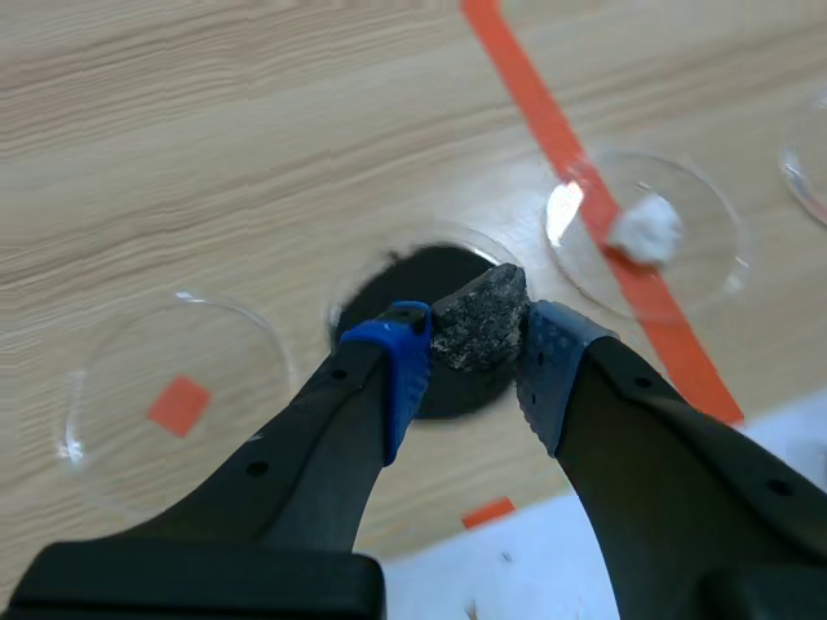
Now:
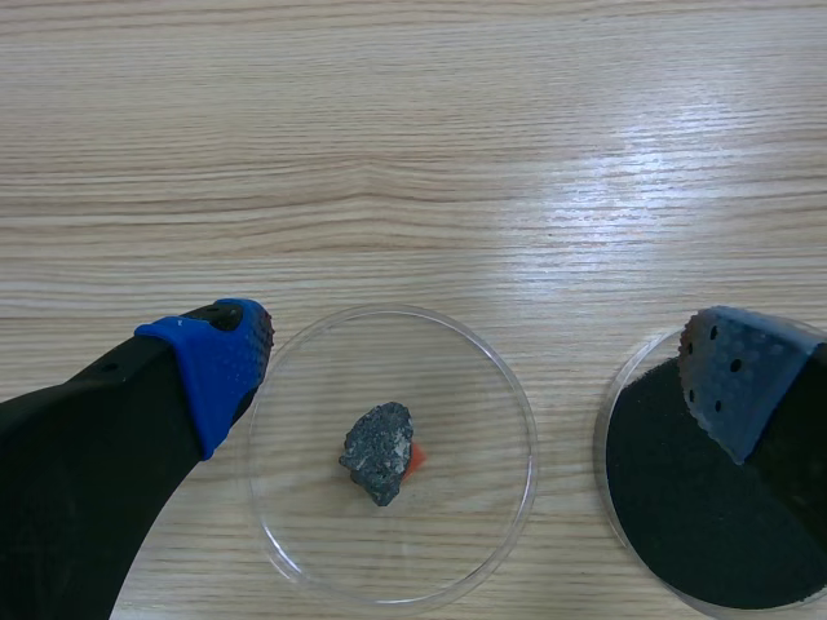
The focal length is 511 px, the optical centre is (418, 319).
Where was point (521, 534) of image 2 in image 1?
hidden
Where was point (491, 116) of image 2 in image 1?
[213, 156]
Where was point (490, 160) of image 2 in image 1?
[218, 182]
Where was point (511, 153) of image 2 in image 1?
[231, 174]
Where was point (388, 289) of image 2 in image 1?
[161, 284]
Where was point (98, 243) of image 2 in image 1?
out of view
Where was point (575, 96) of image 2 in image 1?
[267, 129]
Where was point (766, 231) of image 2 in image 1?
[413, 171]
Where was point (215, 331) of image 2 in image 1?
on the gripper
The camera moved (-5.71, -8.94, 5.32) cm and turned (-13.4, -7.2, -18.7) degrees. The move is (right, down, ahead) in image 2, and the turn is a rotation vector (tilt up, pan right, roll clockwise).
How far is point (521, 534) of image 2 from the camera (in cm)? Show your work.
In image 1: hidden, so can't triangulate
Estimated depth ≈ 15.7 cm
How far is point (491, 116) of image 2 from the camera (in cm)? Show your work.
In image 1: (213, 156)
Lens distortion: small
Without the rotation = (213, 156) rotated by (13.4, 7.2, 18.7) degrees = (351, -33)
Shift in y = -33 - 116 = -149 px
Pixels from centre = -33 - 319 = -352 px
Depth = (focal length × move down - pixels from centre × move ahead) / shift = (511 × (-8.94) - (-352) × 5.32) / (-149) = (-4568.34 - (-1872.64)) / (-149) = -2695.7 / (-149) = 18.1 cm
